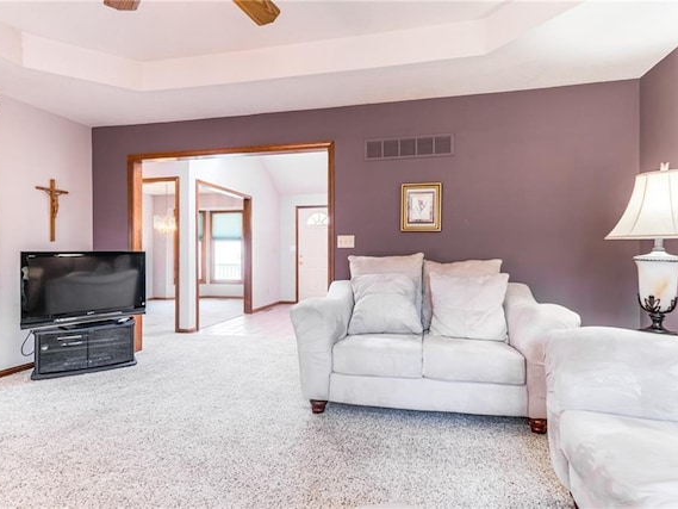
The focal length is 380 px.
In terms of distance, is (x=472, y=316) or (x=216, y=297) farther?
(x=216, y=297)

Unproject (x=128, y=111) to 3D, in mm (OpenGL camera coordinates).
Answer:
(-1970, 1336, -3587)

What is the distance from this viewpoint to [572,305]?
301 cm

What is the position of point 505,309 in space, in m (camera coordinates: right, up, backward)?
(1.17, -0.38, -2.64)

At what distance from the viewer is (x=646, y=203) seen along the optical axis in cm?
196

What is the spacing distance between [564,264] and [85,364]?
413 centimetres

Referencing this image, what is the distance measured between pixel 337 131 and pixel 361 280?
1.47 m

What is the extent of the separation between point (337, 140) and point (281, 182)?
4.11 metres

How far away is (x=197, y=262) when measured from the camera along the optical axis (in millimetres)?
5238

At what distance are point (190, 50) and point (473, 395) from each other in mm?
3131

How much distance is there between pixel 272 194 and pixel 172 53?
4.52 m

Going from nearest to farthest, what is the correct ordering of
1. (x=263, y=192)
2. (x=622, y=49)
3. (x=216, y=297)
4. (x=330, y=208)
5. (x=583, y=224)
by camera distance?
1. (x=622, y=49)
2. (x=583, y=224)
3. (x=330, y=208)
4. (x=263, y=192)
5. (x=216, y=297)

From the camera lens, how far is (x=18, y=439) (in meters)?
2.19

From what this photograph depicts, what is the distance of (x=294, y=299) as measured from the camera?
779 centimetres

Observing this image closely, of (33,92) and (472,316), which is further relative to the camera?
(33,92)

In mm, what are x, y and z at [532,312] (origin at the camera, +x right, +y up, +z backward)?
(1174, -355, -2293)

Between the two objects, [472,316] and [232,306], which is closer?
[472,316]

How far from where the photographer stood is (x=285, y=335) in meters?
4.82

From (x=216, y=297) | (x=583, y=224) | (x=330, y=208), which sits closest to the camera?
(x=583, y=224)

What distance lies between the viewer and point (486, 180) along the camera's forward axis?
316 cm

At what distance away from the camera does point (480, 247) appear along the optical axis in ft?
10.4

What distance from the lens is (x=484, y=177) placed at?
3.16 m

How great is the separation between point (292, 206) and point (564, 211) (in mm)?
5567
